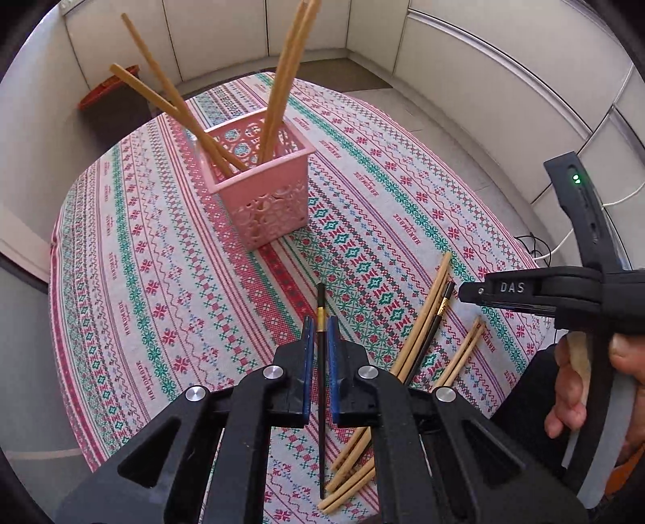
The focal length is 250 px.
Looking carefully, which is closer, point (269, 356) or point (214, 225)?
point (269, 356)

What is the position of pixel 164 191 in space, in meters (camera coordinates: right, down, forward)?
(-0.203, -0.092, 0.264)

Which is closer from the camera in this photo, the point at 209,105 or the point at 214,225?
the point at 214,225

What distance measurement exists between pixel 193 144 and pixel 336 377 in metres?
0.361

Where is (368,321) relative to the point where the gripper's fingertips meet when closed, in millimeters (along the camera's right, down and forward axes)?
(41, 17, 82)

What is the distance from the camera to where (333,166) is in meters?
0.284

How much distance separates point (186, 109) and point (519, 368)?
394 mm

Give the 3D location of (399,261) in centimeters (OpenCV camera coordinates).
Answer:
(7.5, -0.2, 23.7)

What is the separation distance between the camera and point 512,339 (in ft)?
0.675

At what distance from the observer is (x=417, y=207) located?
266 millimetres

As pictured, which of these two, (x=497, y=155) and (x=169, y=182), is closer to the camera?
(x=169, y=182)

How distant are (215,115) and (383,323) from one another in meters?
0.384

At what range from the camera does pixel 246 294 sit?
0.712 feet

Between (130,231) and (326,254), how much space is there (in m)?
0.243

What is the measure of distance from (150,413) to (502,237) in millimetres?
441

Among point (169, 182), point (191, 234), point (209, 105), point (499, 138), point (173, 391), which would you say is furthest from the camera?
point (499, 138)

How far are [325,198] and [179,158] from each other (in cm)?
22.0

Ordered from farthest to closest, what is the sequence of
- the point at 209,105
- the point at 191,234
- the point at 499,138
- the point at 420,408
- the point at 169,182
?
the point at 499,138 > the point at 209,105 > the point at 169,182 > the point at 191,234 > the point at 420,408

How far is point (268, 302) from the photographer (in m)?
0.216

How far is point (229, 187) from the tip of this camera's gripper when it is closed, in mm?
104

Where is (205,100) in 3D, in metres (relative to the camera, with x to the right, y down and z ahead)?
(-0.205, -0.285, 0.331)

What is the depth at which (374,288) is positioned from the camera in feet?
0.735

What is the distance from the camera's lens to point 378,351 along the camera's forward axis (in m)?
0.202

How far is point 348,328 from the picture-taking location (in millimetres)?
210

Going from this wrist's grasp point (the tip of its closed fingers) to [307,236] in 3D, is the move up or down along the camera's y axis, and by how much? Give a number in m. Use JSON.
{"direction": "up", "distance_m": 0.061}

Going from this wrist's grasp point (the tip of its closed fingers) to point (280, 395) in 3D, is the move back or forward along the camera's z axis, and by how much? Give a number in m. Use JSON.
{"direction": "back", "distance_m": 0.061}

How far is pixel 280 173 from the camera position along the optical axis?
0.531 feet
